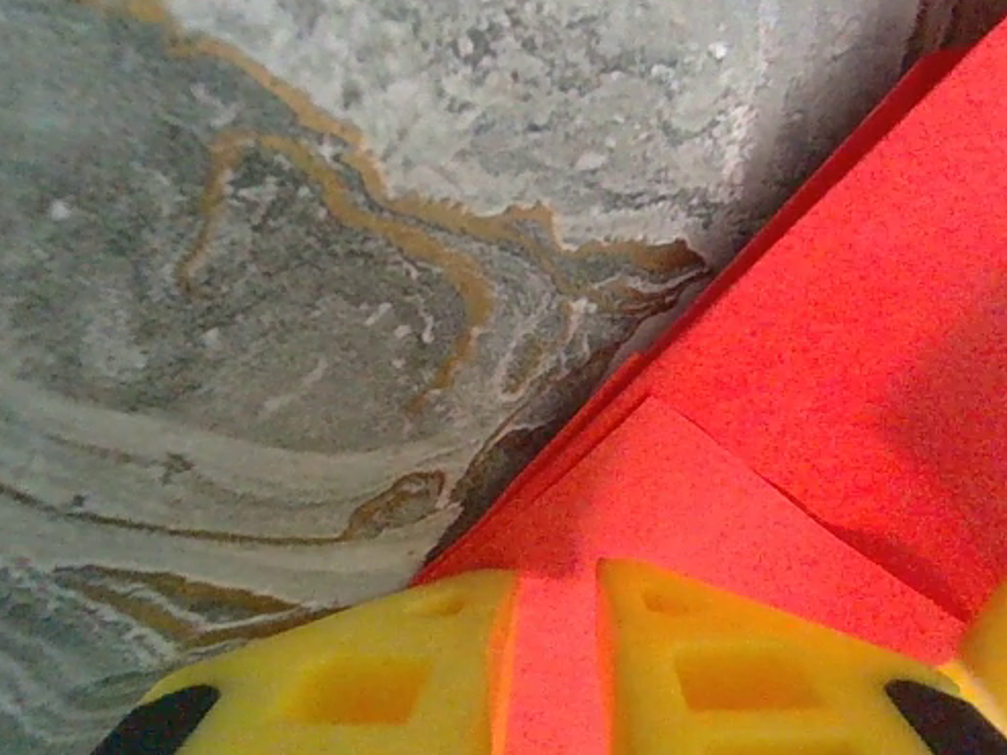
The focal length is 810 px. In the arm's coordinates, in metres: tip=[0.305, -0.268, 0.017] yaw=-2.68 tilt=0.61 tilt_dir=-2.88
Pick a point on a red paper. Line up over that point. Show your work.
Red paper: pixel (893, 342)
Going straight down, the gripper lands at: (545, 604)
Error right in the image ~ 0.054 m
Error up in the image ~ 0.017 m
Image right, in the arm's axes = (cos(yaw), sin(yaw)) = (cos(-2.68), sin(-2.68)) = (-0.895, -0.445)
Image up, in the arm's axes = (-sin(yaw), cos(yaw)) = (0.445, -0.895)
Move = error right * image right + error up * image up = 0.054 * (-0.895, -0.445) + 0.017 * (0.445, -0.895) = (-0.041, -0.039) m
New position = tip + move = (0.305, -0.268) + (-0.041, -0.039) = (0.264, -0.307) m
Length of the move = sqrt((-0.041)**2 + (-0.039)**2) = 0.057 m
Lined up already (within 0.02 m)? 0.057 >= 0.02, so no
